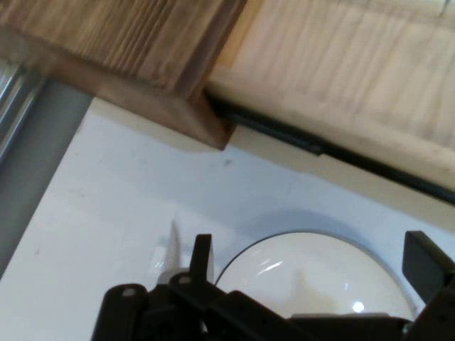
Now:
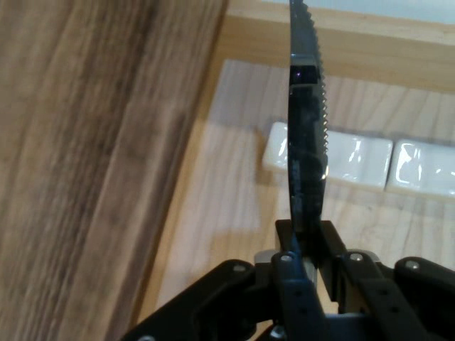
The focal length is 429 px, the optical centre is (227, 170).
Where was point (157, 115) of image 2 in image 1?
out of view
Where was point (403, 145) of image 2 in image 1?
out of view
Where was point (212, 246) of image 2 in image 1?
[283, 43]
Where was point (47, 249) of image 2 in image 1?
out of view
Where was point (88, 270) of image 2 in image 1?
out of view
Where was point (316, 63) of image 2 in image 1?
out of view
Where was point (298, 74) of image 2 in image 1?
out of view
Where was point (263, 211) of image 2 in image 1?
[335, 19]
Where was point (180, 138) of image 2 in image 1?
out of view
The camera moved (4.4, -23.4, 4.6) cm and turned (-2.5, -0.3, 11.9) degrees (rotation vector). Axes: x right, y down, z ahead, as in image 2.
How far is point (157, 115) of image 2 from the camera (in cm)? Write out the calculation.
Same point in image 1: out of view, so can't triangulate
Depth ≈ 31.6 cm
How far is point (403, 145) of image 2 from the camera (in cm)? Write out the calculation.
Same point in image 1: out of view, so can't triangulate
Depth ≈ 35.9 cm
